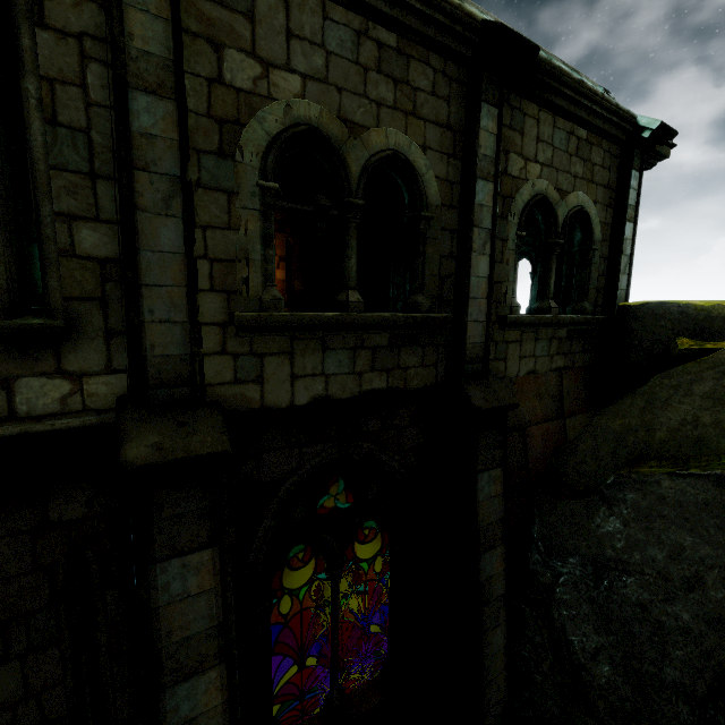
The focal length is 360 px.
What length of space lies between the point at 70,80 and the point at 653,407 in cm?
723

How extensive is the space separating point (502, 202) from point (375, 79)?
91.9 inches

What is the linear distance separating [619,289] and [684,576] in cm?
480

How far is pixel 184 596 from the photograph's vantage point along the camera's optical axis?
3.13m

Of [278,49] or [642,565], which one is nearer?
[278,49]

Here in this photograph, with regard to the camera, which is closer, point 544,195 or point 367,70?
point 367,70

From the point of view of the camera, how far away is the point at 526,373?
19.4 feet

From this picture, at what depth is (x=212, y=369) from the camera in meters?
3.37

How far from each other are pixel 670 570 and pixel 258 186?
19.8ft

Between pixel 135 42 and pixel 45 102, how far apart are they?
0.81 meters

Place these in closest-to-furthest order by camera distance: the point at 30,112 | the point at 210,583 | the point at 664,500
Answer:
1. the point at 30,112
2. the point at 210,583
3. the point at 664,500

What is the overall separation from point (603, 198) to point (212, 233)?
21.9 feet

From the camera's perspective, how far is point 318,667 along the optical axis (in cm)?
642

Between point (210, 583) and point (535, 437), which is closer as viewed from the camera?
point (210, 583)

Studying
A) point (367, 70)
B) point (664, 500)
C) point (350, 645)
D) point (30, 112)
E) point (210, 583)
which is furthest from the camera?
point (350, 645)

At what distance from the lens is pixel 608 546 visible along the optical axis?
15.3 feet

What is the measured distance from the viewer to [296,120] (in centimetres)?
347

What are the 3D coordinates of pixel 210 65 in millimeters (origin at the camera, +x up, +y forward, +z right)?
(2498, 3045, -1280)

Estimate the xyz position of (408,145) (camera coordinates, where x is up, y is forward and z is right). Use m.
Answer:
(2.48, 4.15, 0.53)

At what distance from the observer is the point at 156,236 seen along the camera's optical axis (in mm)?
3033

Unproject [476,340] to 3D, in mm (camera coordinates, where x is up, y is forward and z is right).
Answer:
(303, 4969, 1560)

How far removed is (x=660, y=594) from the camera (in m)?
4.17

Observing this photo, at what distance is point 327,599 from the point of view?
7.92 meters
